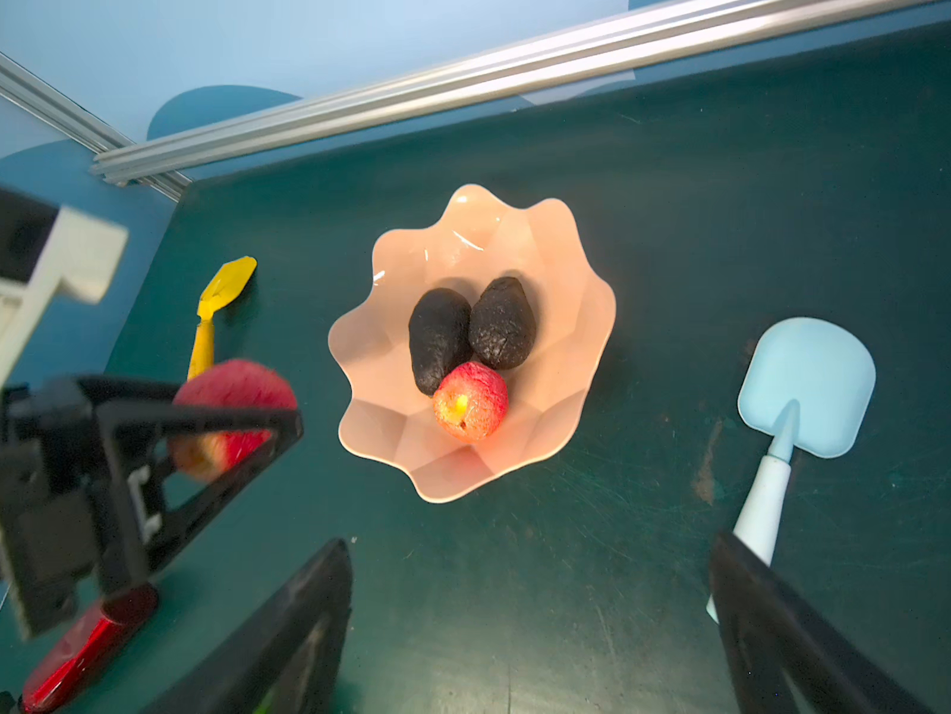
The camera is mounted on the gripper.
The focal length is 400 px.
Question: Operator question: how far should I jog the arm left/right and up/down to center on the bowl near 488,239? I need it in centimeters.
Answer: left by 3.1; up by 0.6

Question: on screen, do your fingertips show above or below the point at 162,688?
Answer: above

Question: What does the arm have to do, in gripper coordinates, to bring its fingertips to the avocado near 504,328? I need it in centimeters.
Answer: left by 1.5; down by 4.6; forward by 24.2

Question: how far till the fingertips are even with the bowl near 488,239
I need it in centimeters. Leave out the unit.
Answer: 31.7

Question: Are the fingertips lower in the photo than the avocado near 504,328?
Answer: yes

